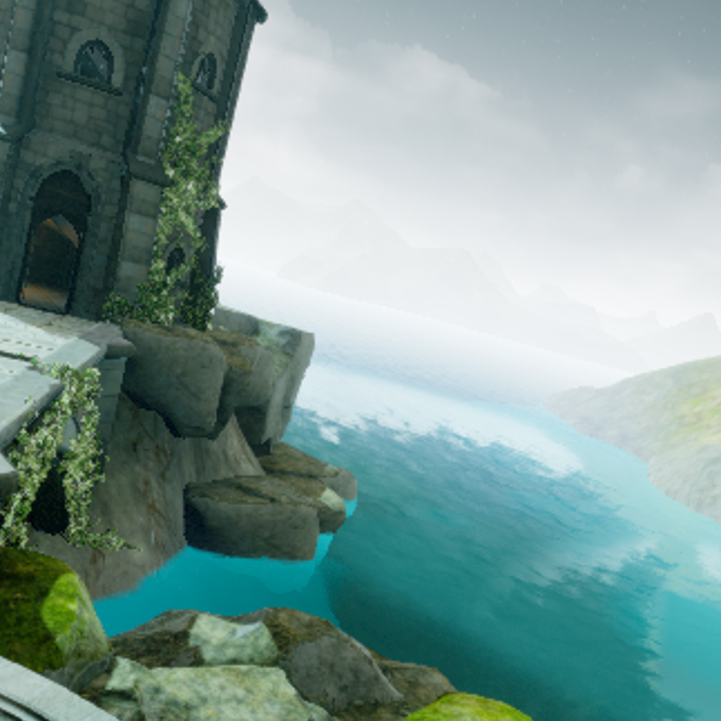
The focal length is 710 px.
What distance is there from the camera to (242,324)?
27.9 metres

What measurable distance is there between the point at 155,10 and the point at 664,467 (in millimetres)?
41510

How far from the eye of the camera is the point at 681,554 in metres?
37.5

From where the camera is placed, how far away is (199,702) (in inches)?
306

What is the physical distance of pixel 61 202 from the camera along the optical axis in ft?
61.0

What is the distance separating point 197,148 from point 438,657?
22.2 m

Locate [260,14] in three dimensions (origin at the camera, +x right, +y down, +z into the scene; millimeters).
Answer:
(-2825, -9893, 21209)

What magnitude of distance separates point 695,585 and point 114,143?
3207cm

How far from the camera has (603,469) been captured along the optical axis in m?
55.9

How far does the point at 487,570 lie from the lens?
3890 cm

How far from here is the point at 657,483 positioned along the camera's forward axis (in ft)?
147

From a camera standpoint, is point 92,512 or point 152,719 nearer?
point 152,719

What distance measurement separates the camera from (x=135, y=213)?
61.1 ft

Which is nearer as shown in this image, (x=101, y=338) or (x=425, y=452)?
(x=101, y=338)

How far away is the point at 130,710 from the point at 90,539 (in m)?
9.44

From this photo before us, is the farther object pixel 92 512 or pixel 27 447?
pixel 92 512

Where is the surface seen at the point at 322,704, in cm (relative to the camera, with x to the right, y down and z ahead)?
(-55, 520, 1058)

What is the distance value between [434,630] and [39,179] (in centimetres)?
2306

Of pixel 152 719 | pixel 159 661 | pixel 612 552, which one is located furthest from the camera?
pixel 612 552

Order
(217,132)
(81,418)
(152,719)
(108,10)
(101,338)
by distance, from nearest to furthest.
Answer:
(152,719), (81,418), (101,338), (108,10), (217,132)

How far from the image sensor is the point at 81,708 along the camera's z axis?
154 inches

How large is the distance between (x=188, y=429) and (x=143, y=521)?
2541mm

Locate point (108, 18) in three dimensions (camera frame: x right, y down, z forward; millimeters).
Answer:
(-6096, -8277, 18180)
